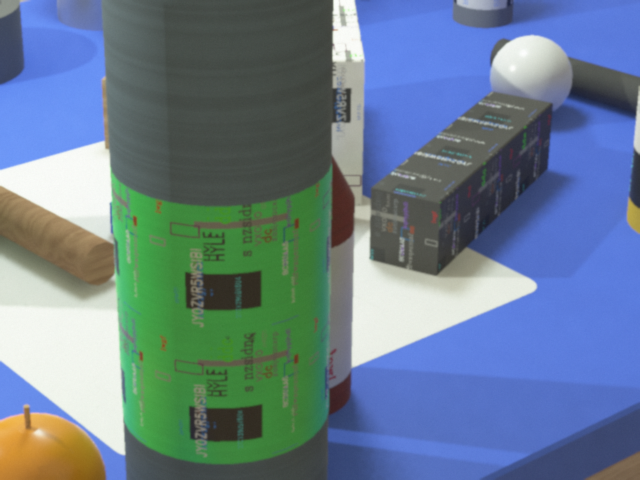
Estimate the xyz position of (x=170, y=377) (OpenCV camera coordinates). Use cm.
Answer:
(-5.9, 5.5, 65.1)

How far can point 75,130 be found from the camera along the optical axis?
1.083m

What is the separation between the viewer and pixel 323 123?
62.7 cm

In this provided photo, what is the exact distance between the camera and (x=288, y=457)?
674 millimetres

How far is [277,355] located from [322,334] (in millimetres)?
28

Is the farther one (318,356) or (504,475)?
(504,475)

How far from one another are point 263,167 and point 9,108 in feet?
1.787

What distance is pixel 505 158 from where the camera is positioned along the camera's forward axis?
3.139 feet

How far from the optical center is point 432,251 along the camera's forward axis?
894 millimetres

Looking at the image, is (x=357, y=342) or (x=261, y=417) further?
(x=357, y=342)

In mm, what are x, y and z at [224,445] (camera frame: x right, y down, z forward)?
(-38, 83, 660)

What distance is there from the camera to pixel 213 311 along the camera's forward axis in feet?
2.077

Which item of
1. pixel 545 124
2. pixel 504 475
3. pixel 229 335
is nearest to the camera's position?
pixel 229 335

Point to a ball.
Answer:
(532,70)

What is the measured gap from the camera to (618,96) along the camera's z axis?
111.0cm

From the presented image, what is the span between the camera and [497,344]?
834 mm

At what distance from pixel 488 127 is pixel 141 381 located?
14.83 inches

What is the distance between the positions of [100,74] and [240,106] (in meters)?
0.599
